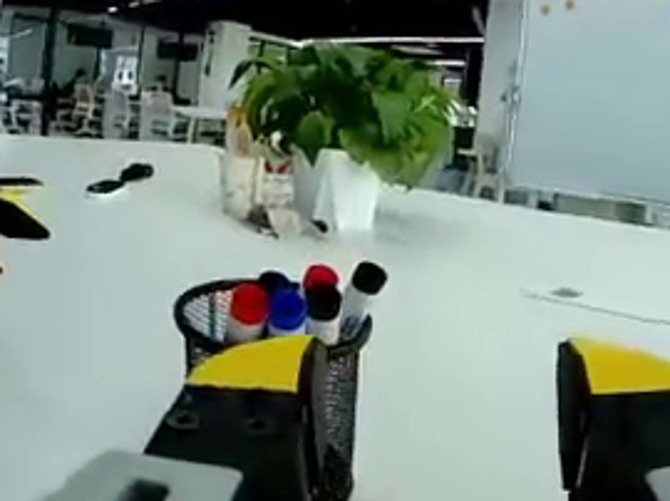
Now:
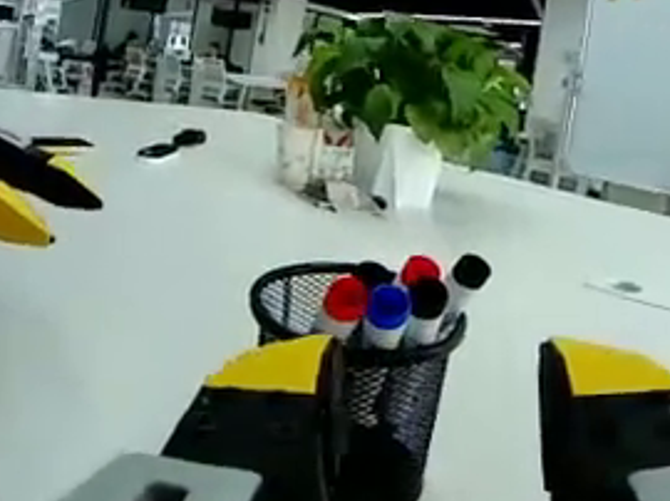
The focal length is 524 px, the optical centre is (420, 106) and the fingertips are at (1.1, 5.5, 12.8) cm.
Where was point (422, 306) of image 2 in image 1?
[320, 309]
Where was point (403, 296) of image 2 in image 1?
[300, 300]
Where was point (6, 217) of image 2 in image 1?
out of view
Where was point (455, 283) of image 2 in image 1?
[353, 289]
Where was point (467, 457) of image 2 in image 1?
[393, 458]
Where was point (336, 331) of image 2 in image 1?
[244, 332]
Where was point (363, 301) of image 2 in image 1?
[266, 306]
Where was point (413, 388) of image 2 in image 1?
[331, 389]
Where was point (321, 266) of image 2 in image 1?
[243, 281]
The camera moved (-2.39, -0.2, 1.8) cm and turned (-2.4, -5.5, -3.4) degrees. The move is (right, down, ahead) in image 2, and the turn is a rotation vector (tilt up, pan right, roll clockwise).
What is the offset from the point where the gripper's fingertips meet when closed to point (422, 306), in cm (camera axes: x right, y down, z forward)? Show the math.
Match in image 1: (320, 309)
Lens distortion: too large to triangulate
Depth by eye ≈ 16.8 cm
Right of the camera ≈ 0.1 cm
Down from the camera ≈ 6.8 cm
Offset = (right, down, depth) - fingertips = (0.1, 6.8, 16.8) - (1.1, 5.5, 12.8) = (-1.0, 1.3, 4.0) cm
If I closed now, would that point be between the fingertips? no
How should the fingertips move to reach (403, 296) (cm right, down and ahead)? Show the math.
Match in image 1: (300, 300)
Lens distortion: too large to triangulate
Depth by eye ≈ 16.2 cm
Right of the camera ≈ -0.5 cm
Down from the camera ≈ 6.2 cm
Offset = (right, down, depth) - fingertips = (-0.5, 6.2, 16.2) - (1.1, 5.5, 12.8) = (-1.6, 0.7, 3.4) cm
If I closed now, would that point be between the fingertips? no
